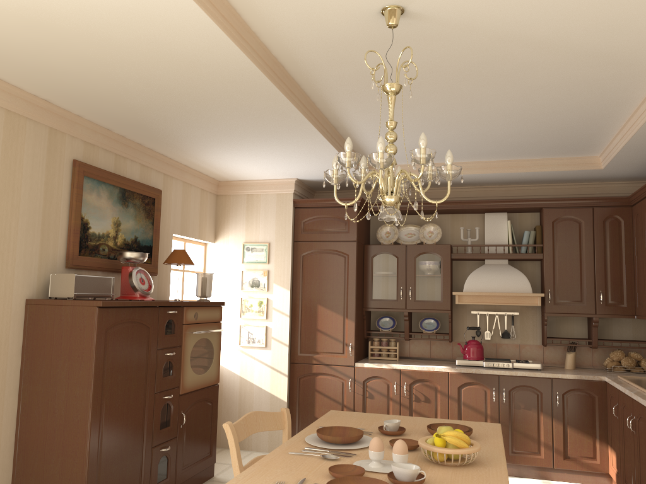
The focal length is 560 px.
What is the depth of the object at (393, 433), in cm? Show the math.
Endpoints: (378, 429), (405, 430)
Real size ~ 12.6 cm
Size in the image = sqrt((405 - 378)**2 + (430 - 429)**2) = 27 px
Depth = focal length * real size / size in the image = 560 * 12.6 / 27 = 261.3 cm
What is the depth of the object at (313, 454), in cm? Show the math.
Endpoints: (289, 452), (339, 457)
Real size ~ 19.8 cm
Size in the image = sqrt((339 - 289)**2 + (457 - 452)**2) = 50 px
Depth = focal length * real size / size in the image = 560 * 19.8 / 50 = 221.8 cm
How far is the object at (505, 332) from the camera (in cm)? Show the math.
Endpoints: (504, 314), (507, 338)
Real size ~ 22.7 cm
Size in the image = sqrt((507 - 504)**2 + (338 - 314)**2) = 24 px
Depth = focal length * real size / size in the image = 560 * 22.7 / 24 = 529.7 cm
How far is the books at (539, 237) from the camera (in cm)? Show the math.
Endpoints: (538, 225), (538, 253)
Real size ~ 26.1 cm
Size in the image = 253 - 225 = 28 px
Depth = focal length * real size / size in the image = 560 * 26.1 / 28 = 522.0 cm
